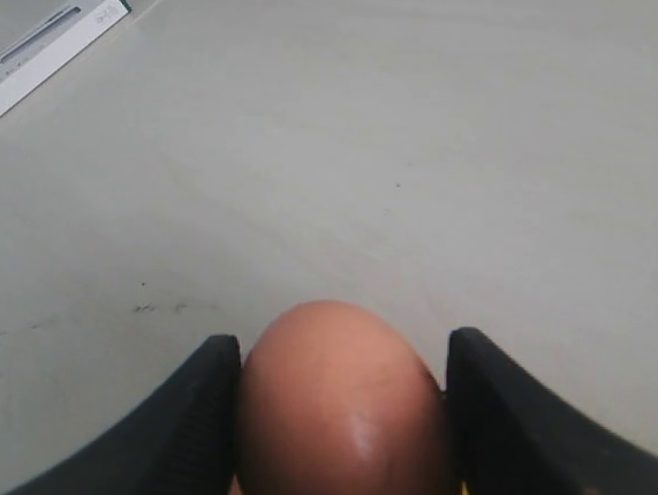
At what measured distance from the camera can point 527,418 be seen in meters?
0.083

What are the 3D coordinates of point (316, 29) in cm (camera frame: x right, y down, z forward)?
(-1.0, -16.8, 43.0)

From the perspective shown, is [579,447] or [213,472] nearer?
[579,447]

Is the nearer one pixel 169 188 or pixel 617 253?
pixel 617 253

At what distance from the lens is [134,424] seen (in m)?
0.085

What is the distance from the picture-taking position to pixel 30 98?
1.993 feet

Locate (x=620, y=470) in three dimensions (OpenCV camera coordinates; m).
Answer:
(0.035, 0.026, 0.069)

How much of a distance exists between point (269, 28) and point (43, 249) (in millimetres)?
245

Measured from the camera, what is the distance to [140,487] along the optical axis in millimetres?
69

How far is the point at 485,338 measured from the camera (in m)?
0.112

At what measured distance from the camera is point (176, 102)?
0.457 meters

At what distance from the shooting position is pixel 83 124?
1.665 feet

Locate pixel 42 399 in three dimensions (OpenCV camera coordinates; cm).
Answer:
(-15.0, 7.9, 30.7)

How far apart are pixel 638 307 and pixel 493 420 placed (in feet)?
0.444

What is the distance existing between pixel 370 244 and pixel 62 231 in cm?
24.7

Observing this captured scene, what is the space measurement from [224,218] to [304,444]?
24.9cm

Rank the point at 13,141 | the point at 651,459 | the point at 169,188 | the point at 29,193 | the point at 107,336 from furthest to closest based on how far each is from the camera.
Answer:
the point at 13,141, the point at 29,193, the point at 169,188, the point at 107,336, the point at 651,459

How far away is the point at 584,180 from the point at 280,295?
147mm

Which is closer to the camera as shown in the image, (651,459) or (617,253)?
(651,459)

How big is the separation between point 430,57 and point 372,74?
0.125 feet

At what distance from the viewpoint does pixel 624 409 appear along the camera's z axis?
0.601 ft

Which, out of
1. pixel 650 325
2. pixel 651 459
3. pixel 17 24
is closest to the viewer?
pixel 651 459

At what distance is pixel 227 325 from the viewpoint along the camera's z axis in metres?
0.280
